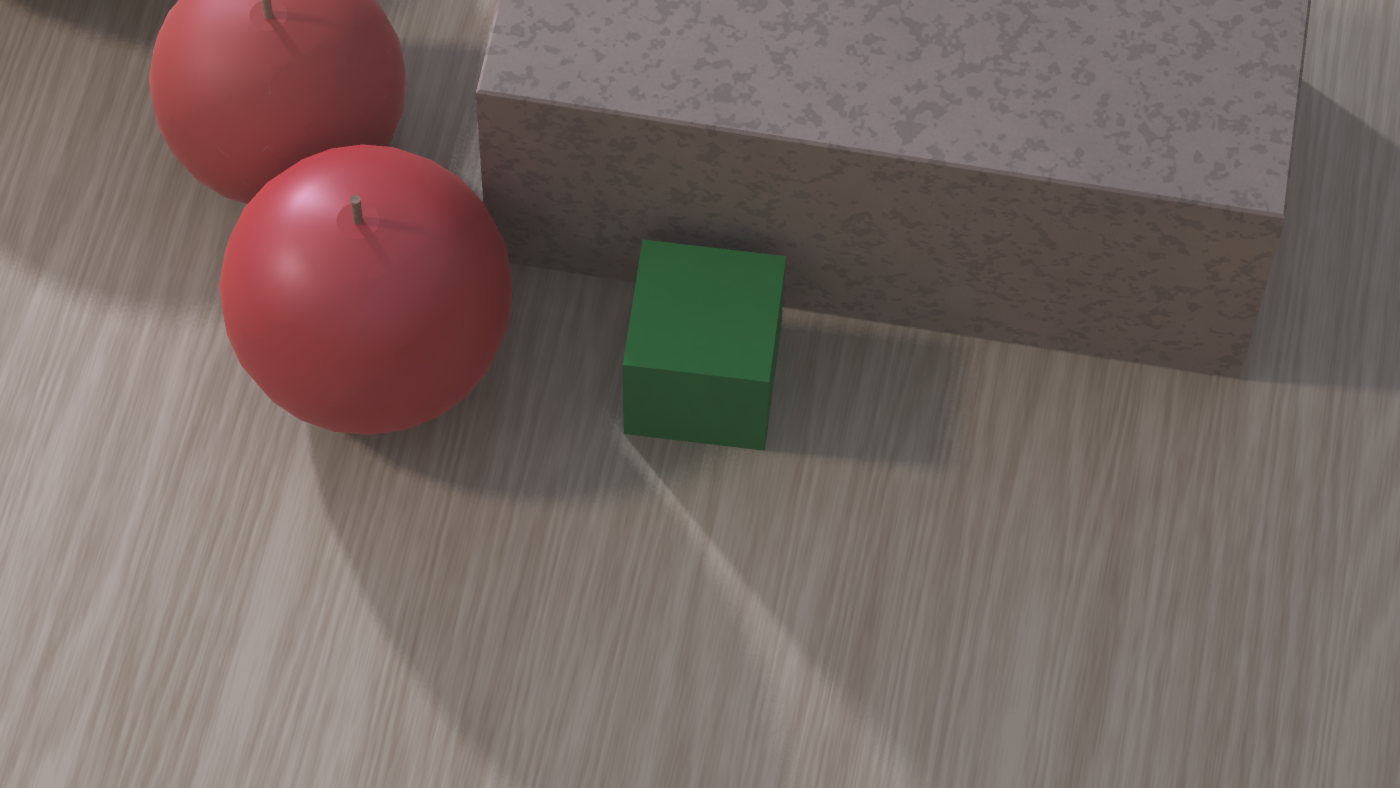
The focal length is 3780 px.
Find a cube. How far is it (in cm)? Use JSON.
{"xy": [703, 344], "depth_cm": 97.2}
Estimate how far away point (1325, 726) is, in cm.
96.4
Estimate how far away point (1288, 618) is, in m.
0.979
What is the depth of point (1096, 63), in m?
0.960
